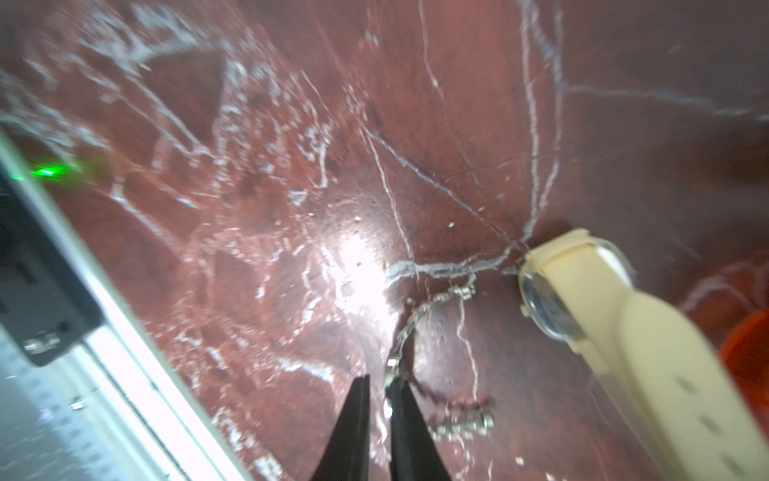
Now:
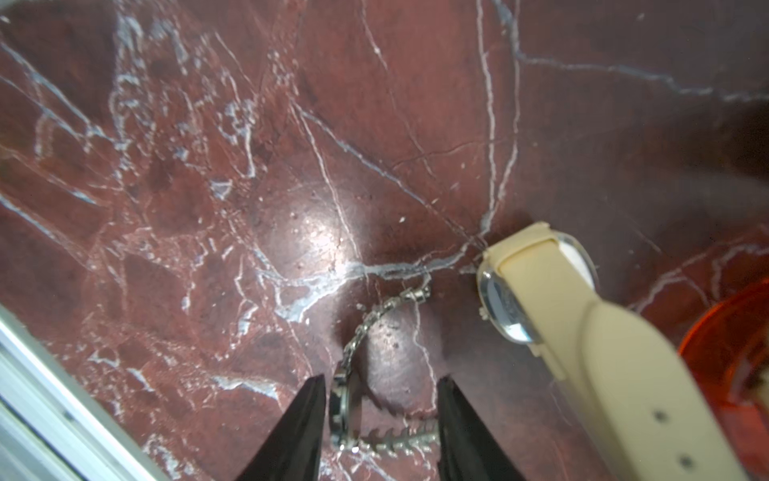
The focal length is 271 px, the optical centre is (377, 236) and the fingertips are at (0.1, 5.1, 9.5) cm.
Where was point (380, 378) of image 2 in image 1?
[425, 367]
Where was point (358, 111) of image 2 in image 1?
[417, 133]
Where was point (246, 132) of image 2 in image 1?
[322, 150]
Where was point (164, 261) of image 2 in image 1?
[245, 256]
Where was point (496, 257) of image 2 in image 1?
[538, 258]
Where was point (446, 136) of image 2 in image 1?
[493, 153]
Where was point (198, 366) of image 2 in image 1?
[266, 349]
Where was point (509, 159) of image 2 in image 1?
[550, 173]
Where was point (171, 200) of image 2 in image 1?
[256, 205]
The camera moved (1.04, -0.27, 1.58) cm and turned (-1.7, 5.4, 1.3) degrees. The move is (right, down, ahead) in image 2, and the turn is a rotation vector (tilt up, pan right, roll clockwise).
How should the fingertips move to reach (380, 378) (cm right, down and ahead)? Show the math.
Match in image 1: (425, 367)
Lens distortion: small
Without the rotation = (425, 367) rotated by (1.7, -5.4, -1.3) degrees = (401, 355)
Disparity in y = 355 - 378 = -23 px
Pixels from centre = 355 - 236 = 119 px
Depth = (focal length × move down - pixels from centre × move ahead) / disparity = (271 × (-0.27) - 119 × 1.58) / (-23) = (-73.17 - 188.02) / (-23) = -261.19 / (-23) = 11.4 cm
Right of the camera ≈ 0.1 cm
Down from the camera ≈ 5.5 cm
Offset = (right, down, depth) - fingertips = (0.1, 5.5, 11.4) - (0.1, 5.1, 9.5) = (0.0, 0.4, 1.9) cm
Between the fingers? maybe
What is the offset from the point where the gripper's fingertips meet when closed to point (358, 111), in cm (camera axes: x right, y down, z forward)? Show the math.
Match in image 1: (417, 133)
Lens distortion: small
Without the rotation = (417, 133) rotated by (1.7, -5.4, -1.3) degrees = (389, 124)
Disparity in x = 389 - 358 = 31 px
Pixels from centre = 389 - 377 = 12 px
Depth = (focal length × move right - pixels from centre × move ahead) / disparity = (271 × 1.04 - 12 × 1.58) / 31 = (281.84 - 18.96) / 31 = 262.88 / 31 = 8.5 cm
Right of the camera ≈ -0.6 cm
Down from the camera ≈ -3.6 cm
Offset = (right, down, depth) - fingertips = (-0.6, -3.6, 8.5) - (0.1, 5.1, 9.5) = (-0.7, -8.7, -1.0) cm
Between the fingers? no
